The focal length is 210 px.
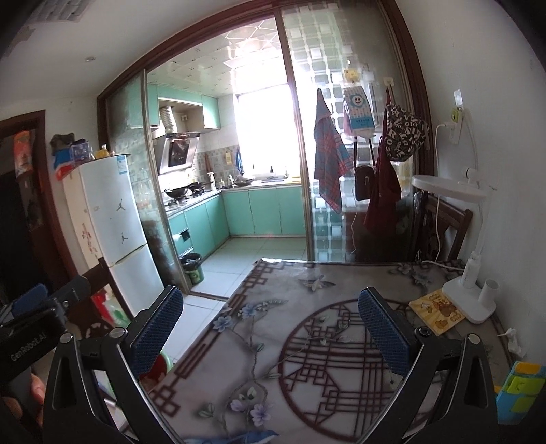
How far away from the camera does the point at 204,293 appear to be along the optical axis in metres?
1.930

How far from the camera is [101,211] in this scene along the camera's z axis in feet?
4.065

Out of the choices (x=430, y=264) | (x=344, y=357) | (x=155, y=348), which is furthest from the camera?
(x=430, y=264)

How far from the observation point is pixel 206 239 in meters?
2.676

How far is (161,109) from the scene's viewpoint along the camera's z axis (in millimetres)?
2192

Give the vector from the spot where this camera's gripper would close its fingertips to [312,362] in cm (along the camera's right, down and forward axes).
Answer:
(9.6, 27.8, 26.5)

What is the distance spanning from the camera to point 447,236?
69.7cm

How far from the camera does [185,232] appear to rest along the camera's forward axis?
229.3 cm

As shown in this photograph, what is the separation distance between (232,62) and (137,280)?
2441 millimetres

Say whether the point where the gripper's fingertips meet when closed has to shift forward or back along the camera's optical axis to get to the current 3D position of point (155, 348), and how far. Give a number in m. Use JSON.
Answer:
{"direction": "back", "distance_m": 0.053}

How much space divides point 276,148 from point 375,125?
225.8 centimetres

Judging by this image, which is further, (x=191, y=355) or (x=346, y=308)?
(x=346, y=308)

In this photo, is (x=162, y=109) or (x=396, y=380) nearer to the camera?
(x=396, y=380)

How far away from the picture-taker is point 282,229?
293.3 centimetres

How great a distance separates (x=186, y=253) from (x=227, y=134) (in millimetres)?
2083

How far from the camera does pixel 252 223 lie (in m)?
3.049

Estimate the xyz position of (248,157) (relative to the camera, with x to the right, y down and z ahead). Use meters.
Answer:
(-0.333, -1.079, 3.257)

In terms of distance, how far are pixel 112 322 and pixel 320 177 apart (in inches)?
87.78

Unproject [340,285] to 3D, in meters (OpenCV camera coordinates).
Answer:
(0.238, 0.203, 0.653)

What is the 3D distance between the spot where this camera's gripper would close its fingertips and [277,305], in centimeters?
52.6

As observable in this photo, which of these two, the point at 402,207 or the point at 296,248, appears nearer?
the point at 402,207

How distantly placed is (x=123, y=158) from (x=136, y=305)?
129.2 centimetres

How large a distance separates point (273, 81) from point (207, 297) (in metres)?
3.006

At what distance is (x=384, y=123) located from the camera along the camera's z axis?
2.842 feet

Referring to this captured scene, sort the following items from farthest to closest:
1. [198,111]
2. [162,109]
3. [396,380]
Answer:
[198,111]
[162,109]
[396,380]

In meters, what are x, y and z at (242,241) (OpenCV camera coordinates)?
(-0.388, 0.260, 3.052)

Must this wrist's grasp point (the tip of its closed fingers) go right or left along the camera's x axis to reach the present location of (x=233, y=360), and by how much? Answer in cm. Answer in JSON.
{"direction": "left", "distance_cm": 8.7}
